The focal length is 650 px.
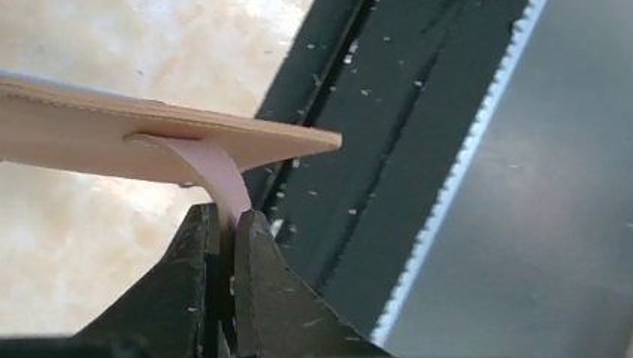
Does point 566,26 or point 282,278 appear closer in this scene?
point 282,278

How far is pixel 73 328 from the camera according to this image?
0.372m

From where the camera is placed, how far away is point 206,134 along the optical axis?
0.172m

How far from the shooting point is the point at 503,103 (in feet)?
1.638

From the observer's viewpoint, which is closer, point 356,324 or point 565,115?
point 356,324

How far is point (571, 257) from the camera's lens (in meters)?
0.557

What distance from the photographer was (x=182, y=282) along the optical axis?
0.317 ft

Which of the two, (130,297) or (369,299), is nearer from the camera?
(130,297)

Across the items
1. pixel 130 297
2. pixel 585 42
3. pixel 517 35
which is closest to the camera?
pixel 130 297

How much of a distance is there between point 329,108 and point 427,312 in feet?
0.567

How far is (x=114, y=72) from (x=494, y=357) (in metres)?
0.356

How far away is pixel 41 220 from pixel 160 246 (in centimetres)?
7.4

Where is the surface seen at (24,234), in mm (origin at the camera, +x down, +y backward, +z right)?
(32, -349, -166)

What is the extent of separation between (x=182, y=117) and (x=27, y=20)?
22.4cm

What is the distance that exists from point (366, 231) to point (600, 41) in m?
0.253

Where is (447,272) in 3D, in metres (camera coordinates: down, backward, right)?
(0.068, -0.496, 0.094)

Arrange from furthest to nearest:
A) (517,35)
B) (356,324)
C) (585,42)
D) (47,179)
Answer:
(585,42), (517,35), (356,324), (47,179)

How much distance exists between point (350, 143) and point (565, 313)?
25.3cm

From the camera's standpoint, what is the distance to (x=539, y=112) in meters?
0.518

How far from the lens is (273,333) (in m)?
0.079

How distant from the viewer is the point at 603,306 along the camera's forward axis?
584 mm

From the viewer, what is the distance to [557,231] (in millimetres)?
545

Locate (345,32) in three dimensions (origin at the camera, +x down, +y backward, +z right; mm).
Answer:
(-99, -437, 18)
